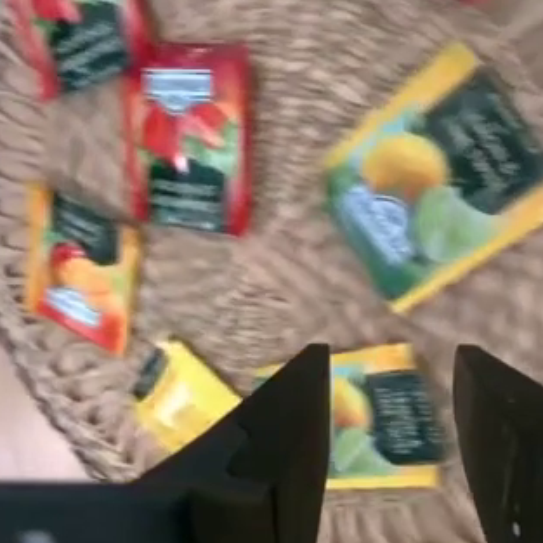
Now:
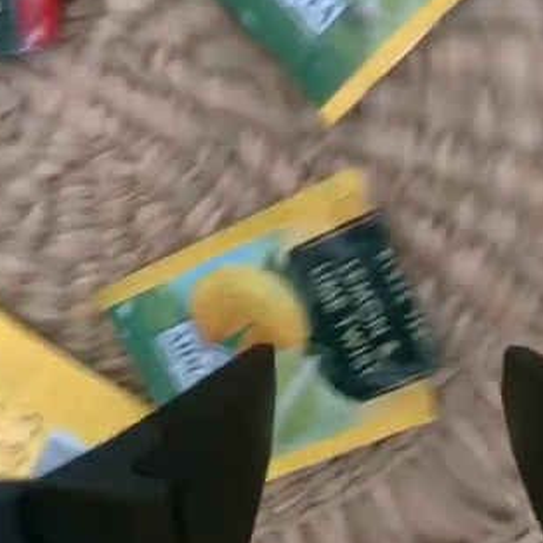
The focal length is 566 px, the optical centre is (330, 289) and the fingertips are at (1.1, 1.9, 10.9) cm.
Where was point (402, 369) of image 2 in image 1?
[423, 455]
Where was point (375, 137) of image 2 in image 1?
[428, 320]
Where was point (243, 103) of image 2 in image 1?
[350, 283]
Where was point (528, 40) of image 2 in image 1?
[534, 285]
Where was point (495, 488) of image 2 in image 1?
[474, 529]
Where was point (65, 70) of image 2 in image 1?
[251, 243]
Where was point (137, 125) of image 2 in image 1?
[287, 283]
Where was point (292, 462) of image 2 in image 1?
[353, 483]
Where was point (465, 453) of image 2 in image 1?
[458, 505]
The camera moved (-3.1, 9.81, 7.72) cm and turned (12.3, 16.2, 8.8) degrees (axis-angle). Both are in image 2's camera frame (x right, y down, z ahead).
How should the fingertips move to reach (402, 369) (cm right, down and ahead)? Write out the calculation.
Match in image 1: (423, 455)
Lens distortion: small
Corrected for the turn = (423, 455) rotated by (-12.3, -16.2, -8.8) degrees = (299, 590)
Disparity in y = 590 - 369 = 221 px
Pixels from centre = 590 - 289 = 301 px
Depth = (focal length × move down - pixels from centre × move ahead) / disparity = (566 × 9.81 - 301 × 7.72) / 221 = (5552.46 - 2323.72) / 221 = 3228.74 / 221 = 14.6 cm
Right of the camera = (x - centre x) × depth / focal length = (402 - 330) × 14.6 / 566 = 1.9 cm
Down from the camera = (y - centre y) × depth / focal length = (369 - 289) × 14.6 / 566 = 2.1 cm
Offset = (right, down, depth) - fingertips = (1.9, 2.1, 14.6) - (1.1, 1.9, 10.9) = (0.8, 0.2, 3.7) cm
Between the fingers? no
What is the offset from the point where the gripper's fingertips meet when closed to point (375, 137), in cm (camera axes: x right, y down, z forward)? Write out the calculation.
Match in image 1: (428, 320)
Lens distortion: small
Corrected for the turn = (428, 320) rotated by (-12.3, -16.2, -8.8) degrees = (281, 441)
Disparity in y = 441 - 137 = 304 px
Pixels from centre = 441 - 289 = 152 px
Depth = (focal length × move down - pixels from centre × move ahead) / disparity = (566 × 9.81 - 152 × 7.72) / 304 = (5552.46 - 1173.44) / 304 = 4379.02 / 304 = 14.4 cm
Right of the camera = (x - centre x) × depth / focal length = (375 - 330) × 14.4 / 566 = 1.1 cm
Down from the camera = (y - centre y) × depth / focal length = (137 - 289) × 14.4 / 566 = -3.9 cm
Offset = (right, down, depth) - fingertips = (1.1, -3.9, 14.4) - (1.1, 1.9, 10.9) = (0.0, -5.8, 3.5) cm
Between the fingers? no
